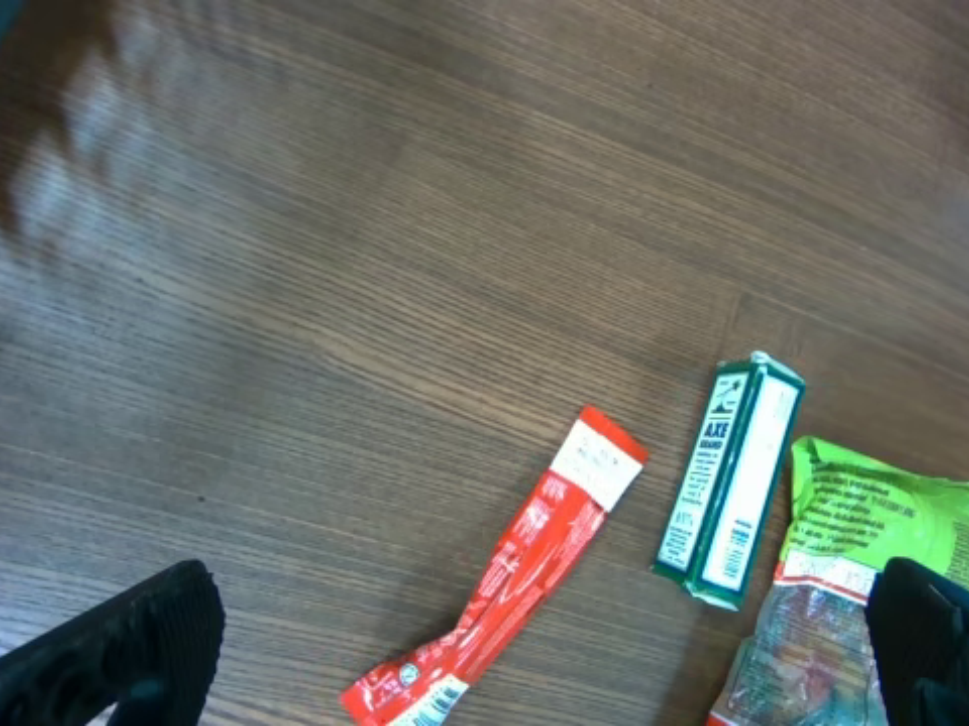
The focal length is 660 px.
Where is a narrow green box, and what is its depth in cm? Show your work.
Location: (705, 555)
Endpoints: (694, 596), (771, 358)
Span in the image = √((771 - 694)² + (596 - 358)²) = 250 px
Real span ≈ 9.9 cm
Distance from the camera = focal length · real span / span in the image = 660 · 9.9 / 250 = 26.1 cm
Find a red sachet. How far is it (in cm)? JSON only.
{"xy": [410, 688], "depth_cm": 23.8}
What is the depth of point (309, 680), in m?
0.238
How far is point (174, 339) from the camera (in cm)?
23.9
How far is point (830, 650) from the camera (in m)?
0.297
